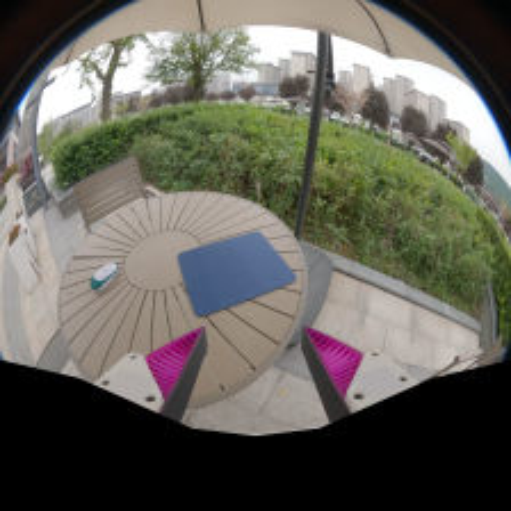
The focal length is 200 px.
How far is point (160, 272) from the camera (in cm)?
47.0
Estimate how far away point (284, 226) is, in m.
0.638
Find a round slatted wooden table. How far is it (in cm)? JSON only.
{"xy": [160, 320], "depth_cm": 37.7}
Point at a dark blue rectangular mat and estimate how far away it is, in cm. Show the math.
Position in the image: (236, 272)
Edges: (186, 286), (279, 255)
Size in the image = √((279 − 186)² + (286 − 255)²) = 98 px
Physical size ≈ 25.1 cm
Distance from the camera = focal length × physical size ÷ size in the image = 200 × 25.1 ÷ 98 = 51.2 cm
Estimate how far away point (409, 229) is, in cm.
127.2
